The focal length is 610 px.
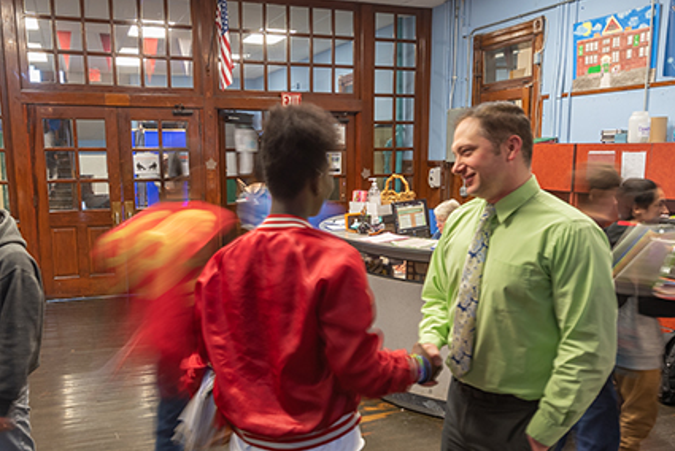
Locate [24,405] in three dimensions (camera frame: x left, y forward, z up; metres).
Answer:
(1.15, 2.17, -0.67)

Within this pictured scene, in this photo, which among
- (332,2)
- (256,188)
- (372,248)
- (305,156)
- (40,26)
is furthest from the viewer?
(332,2)

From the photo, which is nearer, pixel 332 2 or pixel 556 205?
pixel 556 205

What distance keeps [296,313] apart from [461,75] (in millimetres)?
6793

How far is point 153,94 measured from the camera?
6818 mm

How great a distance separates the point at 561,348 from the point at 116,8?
659 cm

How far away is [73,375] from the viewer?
13.9ft

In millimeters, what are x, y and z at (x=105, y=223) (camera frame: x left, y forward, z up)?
(2648, 6864, 2)

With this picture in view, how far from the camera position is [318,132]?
1.34 metres

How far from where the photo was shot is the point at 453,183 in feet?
26.0

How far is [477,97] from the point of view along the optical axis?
7373 mm

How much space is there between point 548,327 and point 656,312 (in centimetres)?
133

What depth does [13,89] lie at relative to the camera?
6.30 meters

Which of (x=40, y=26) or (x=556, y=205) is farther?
(x=40, y=26)

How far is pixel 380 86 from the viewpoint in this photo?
797 centimetres

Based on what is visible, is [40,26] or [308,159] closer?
[308,159]

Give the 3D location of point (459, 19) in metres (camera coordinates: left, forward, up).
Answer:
(-1.48, 7.58, 2.47)

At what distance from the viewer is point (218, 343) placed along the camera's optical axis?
1.40 meters

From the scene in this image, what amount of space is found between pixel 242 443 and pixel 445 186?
6854mm

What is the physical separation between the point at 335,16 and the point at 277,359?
22.9 ft

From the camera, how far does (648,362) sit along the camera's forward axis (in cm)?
251

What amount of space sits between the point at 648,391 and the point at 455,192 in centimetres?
551

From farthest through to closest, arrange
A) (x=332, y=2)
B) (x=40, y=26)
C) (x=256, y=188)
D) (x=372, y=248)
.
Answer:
1. (x=332, y=2)
2. (x=40, y=26)
3. (x=372, y=248)
4. (x=256, y=188)
